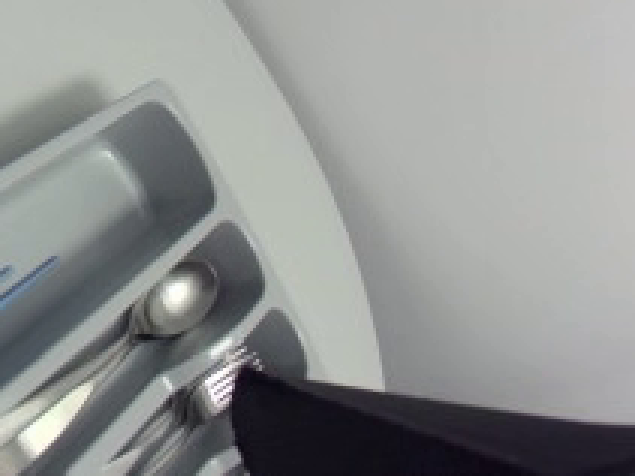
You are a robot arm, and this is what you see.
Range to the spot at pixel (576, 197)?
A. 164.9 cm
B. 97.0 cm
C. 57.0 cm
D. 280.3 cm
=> C
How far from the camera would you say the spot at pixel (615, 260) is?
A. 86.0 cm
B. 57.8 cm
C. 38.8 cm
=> B
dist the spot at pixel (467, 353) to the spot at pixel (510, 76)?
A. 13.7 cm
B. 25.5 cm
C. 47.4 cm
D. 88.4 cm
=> B
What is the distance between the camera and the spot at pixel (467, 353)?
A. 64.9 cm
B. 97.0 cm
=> A
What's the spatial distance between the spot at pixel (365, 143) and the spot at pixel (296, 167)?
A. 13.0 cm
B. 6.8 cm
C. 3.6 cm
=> B
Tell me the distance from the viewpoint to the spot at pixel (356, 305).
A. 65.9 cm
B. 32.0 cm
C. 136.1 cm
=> A
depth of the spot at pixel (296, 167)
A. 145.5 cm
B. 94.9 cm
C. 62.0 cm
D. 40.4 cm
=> C
